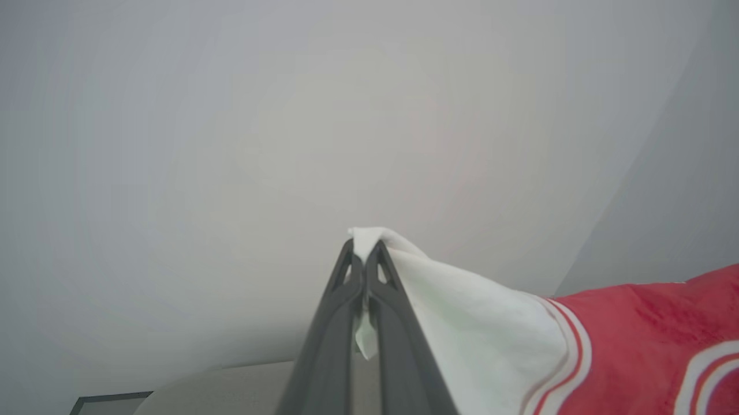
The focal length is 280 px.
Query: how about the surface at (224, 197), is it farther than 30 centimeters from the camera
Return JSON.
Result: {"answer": true}
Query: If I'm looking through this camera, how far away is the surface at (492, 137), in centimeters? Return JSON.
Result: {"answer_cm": 45.5}
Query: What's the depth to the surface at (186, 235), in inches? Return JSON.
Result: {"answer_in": 18.0}
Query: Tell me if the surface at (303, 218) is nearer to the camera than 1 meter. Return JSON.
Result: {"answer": true}
